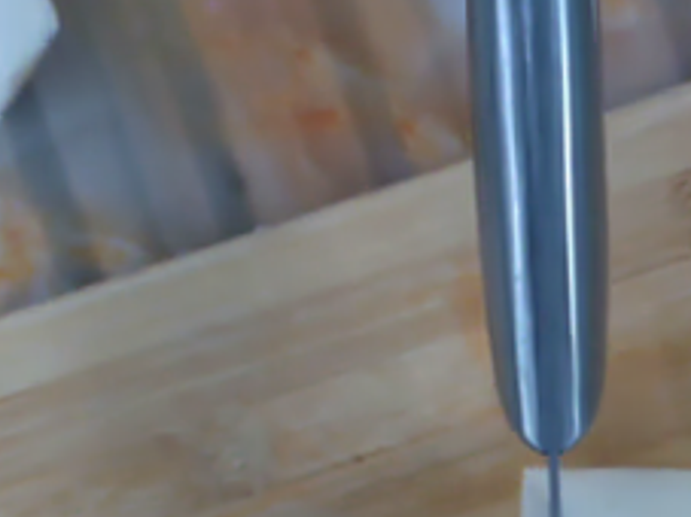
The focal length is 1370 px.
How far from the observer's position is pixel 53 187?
1.178 ft

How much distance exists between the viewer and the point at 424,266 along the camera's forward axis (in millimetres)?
328

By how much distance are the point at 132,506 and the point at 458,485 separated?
7.8 cm

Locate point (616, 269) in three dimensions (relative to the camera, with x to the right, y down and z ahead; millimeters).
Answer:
(64, 2, 321)

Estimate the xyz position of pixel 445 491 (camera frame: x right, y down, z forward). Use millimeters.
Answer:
(24, 56, 329)

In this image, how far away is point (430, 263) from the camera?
32.8 centimetres

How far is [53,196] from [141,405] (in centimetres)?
5.9

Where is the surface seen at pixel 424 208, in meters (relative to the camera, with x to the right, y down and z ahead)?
(0.019, -0.012, 0.328)

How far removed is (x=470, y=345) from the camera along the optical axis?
327mm

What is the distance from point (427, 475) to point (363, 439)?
0.058 feet

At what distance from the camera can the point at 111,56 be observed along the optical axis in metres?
0.356

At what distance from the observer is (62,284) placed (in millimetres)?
359

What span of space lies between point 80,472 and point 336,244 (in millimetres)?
82

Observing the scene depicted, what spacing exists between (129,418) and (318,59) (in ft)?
0.323

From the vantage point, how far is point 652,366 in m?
0.320

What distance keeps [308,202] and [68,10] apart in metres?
0.074

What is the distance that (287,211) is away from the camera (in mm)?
350

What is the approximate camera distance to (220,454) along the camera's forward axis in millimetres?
337
